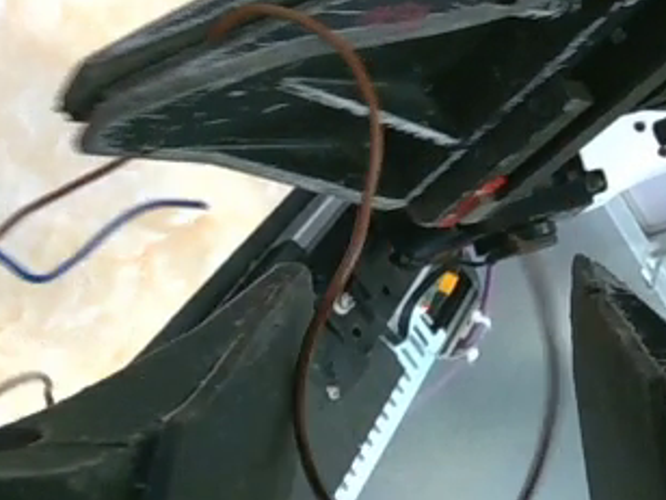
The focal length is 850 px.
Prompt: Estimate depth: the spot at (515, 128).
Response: 18.2 centimeters

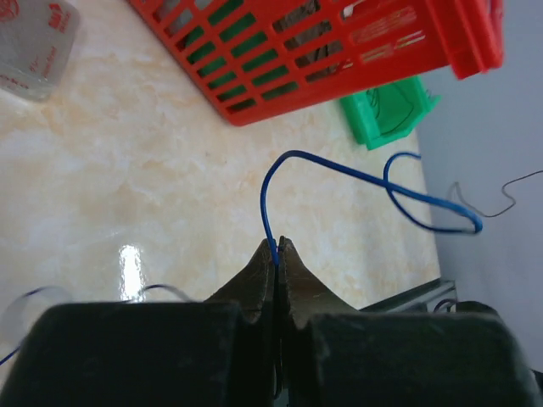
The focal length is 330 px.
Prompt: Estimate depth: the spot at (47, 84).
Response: 21.0 centimeters

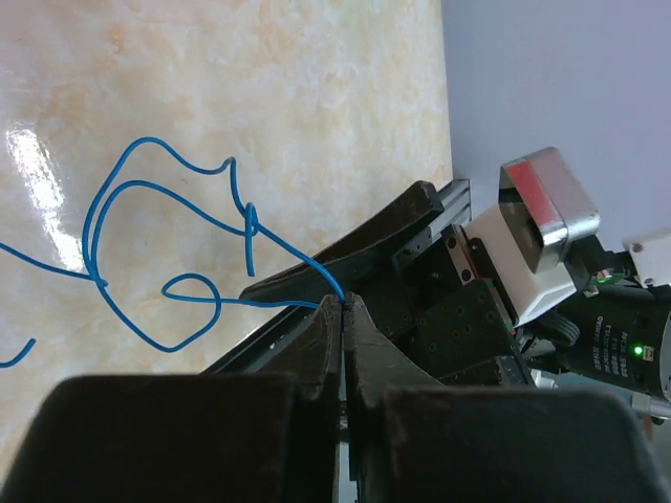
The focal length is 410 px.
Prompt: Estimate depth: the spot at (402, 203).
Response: 22.0 centimeters

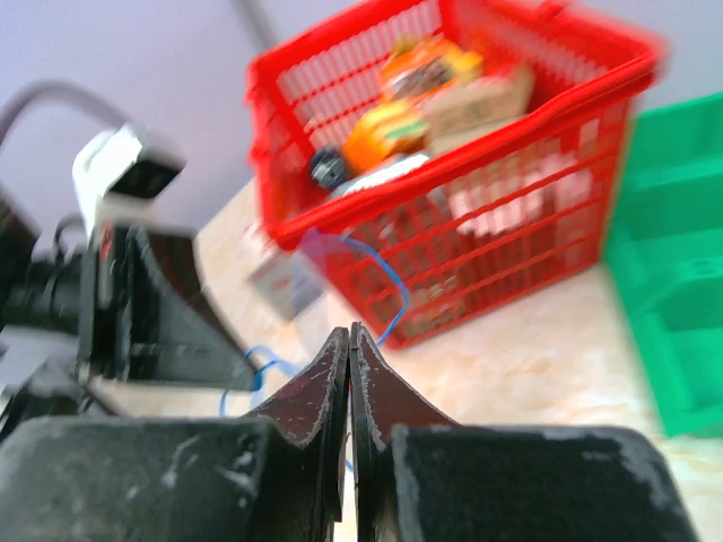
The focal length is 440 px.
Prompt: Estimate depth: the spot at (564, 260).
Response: 45.7 centimeters

